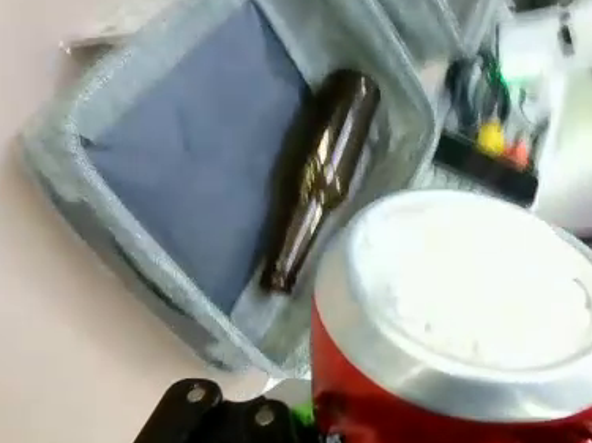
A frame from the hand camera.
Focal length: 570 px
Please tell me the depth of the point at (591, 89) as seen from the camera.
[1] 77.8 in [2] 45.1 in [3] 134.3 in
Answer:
[2] 45.1 in
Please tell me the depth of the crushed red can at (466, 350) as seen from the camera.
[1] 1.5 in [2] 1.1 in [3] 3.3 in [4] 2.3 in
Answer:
[3] 3.3 in
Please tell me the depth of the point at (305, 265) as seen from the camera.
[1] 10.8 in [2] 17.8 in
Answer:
[2] 17.8 in
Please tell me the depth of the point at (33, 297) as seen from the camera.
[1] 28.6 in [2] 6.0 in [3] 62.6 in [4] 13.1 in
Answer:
[4] 13.1 in
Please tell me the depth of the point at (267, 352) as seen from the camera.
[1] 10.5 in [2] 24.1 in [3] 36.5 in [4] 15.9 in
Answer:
[4] 15.9 in
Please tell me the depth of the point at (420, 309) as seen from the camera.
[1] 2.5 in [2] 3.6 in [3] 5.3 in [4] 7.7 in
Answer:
[2] 3.6 in
